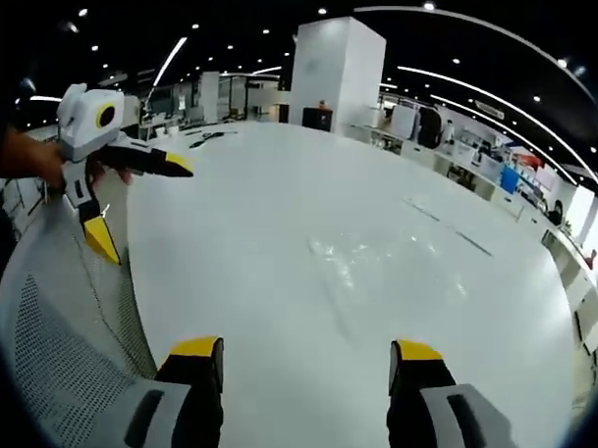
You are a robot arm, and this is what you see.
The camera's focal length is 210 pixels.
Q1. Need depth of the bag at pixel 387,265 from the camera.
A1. Approx. 0.281 metres.

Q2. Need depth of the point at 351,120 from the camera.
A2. Approx. 2.619 metres.

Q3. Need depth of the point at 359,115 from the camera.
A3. Approx. 2.670 metres.

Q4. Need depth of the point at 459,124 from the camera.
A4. Approx. 4.309 metres.

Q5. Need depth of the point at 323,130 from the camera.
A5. Approx. 2.564 metres.

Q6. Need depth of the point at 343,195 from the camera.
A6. Approx. 0.464 metres.

